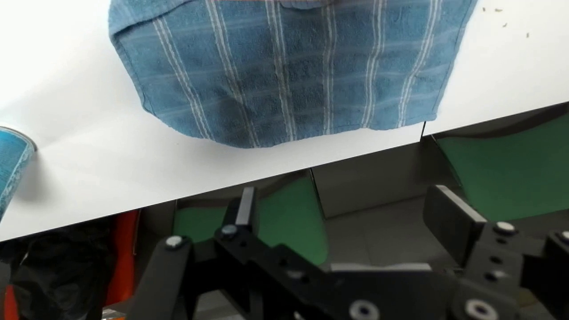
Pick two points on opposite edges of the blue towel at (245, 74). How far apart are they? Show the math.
Physical size: about 40.3 cm
Opposite edges: (129, 74), (449, 74)
Size in pixels = 449 - 129 = 320 px
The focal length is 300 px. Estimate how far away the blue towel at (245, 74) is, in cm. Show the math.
Distance = focal length * physical size / size in pixels = 300 * 40.3 / 320 = 37.8 cm
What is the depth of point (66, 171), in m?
0.46
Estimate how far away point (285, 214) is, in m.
0.89
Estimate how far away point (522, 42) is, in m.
0.39
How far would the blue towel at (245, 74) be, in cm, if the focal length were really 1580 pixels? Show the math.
Distance = focal length * physical size / size in pixels = 1580 * 40.3 / 320 = 199.0 cm
